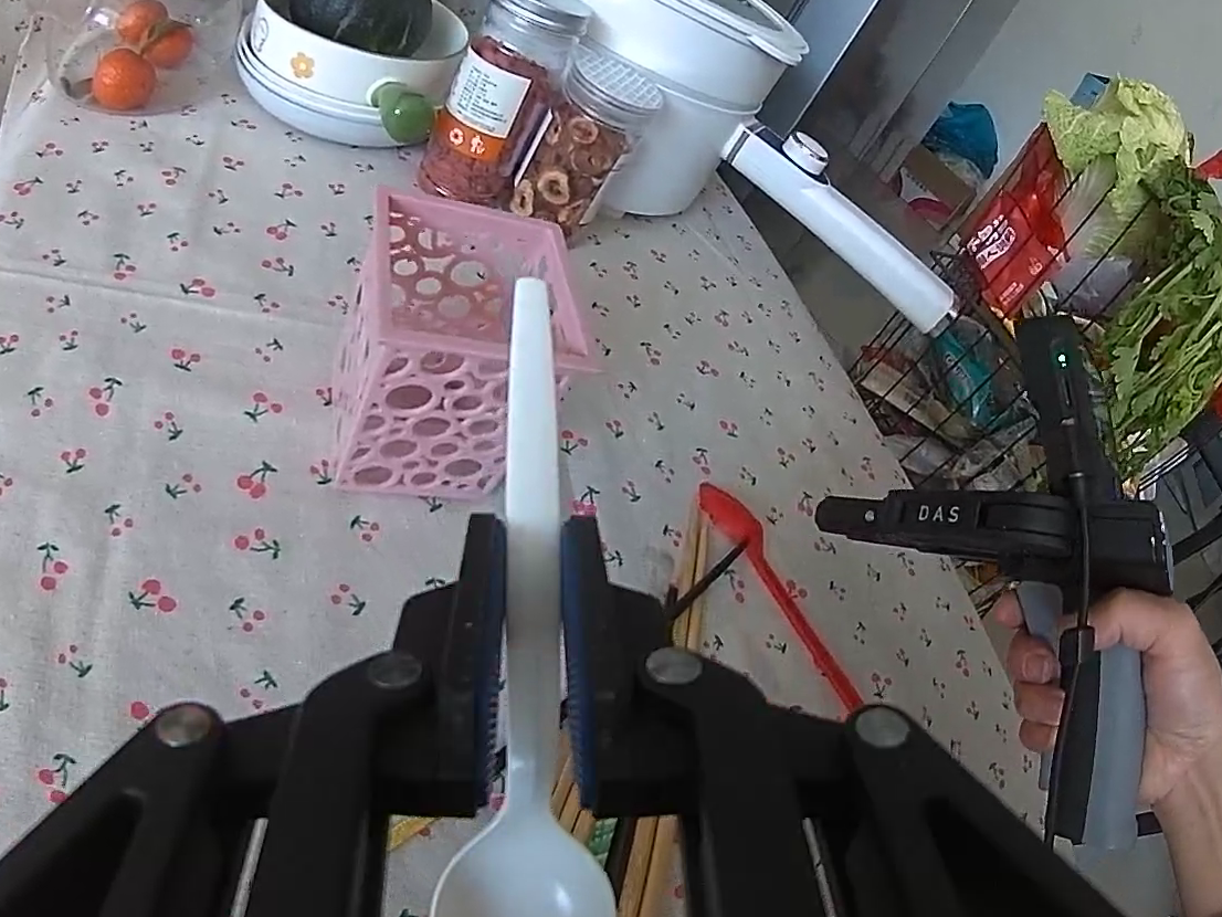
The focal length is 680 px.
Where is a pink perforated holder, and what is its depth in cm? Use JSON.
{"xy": [450, 356], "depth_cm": 21.1}
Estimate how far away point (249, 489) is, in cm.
24.8
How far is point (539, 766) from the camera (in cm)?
11.7
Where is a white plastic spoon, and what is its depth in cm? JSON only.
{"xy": [529, 776], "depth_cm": 11.6}
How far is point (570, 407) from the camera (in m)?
0.352
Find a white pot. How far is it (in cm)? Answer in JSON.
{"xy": [671, 46], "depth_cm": 38.1}
